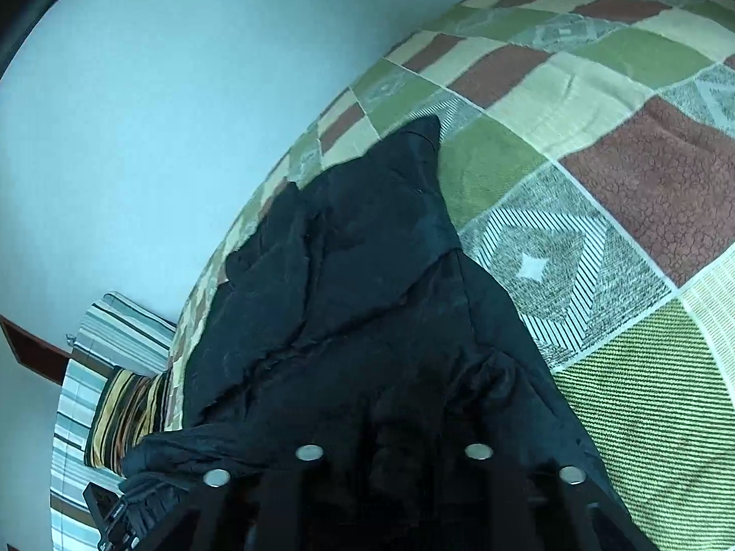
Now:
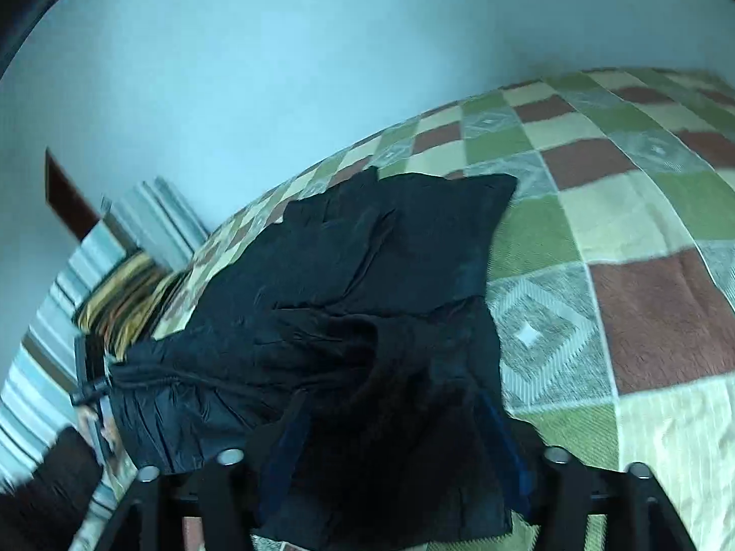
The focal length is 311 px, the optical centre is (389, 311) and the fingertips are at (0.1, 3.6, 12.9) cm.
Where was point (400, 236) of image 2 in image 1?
[337, 230]
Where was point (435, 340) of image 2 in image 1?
[428, 327]
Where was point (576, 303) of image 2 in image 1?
[569, 207]
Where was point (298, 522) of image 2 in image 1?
out of view
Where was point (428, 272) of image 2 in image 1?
[382, 250]
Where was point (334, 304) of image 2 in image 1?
[299, 337]
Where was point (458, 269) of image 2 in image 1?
[415, 230]
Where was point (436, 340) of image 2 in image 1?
[429, 326]
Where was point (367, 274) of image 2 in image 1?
[320, 286]
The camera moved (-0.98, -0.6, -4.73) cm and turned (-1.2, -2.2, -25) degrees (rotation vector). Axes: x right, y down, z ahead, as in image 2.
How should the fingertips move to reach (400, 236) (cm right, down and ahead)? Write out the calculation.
In image 1: (337, 230)
Lens distortion: small
With the camera's turn undone = (337, 230) rotated by (1.2, 2.2, 25) degrees = (389, 212)
Disparity in y = 212 - 236 = -24 px
Pixels from centre = 212 - 311 = -99 px
Depth = (focal length * move down - pixels from centre * move ahead) / disparity = (311 * (-0.6) - (-99) * (-4.73)) / (-24) = (-186.6 - 468.27) / (-24) = -654.87 / (-24) = 27.3 cm
Right of the camera = (x - centre x) * depth / focal length = (400 - 389) * 27.3 / 311 = 1.0 cm
Down from the camera = (y - centre y) * depth / focal length = (236 - 311) * 27.3 / 311 = -6.6 cm
Offset = (right, down, depth) - fingertips = (1.0, -6.6, 27.3) - (0.1, 3.6, 12.9) = (0.9, -10.2, 14.4) cm
Is that point where the fingertips would close? no
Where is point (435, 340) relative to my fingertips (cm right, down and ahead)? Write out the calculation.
In image 1: (428, 327)
Lens distortion: small
With the camera's turn undone = (428, 327) rotated by (1.2, 2.2, 25) degrees = (431, 338)
Disparity in x = 431 - 435 = -4 px, too small to triangulate
Depth by eye ≈ 18.2 cm
Right of the camera = (x - centre x) * depth / focal length = (435 - 389) * 18.2 / 311 = 2.7 cm
Down from the camera = (y - centre y) * depth / focal length = (340 - 311) * 18.2 / 311 = 1.7 cm
Offset = (right, down, depth) - fingertips = (2.7, 1.7, 18.2) - (0.1, 3.6, 12.9) = (2.6, -1.9, 5.3) cm
Is that point where the fingertips would close? no
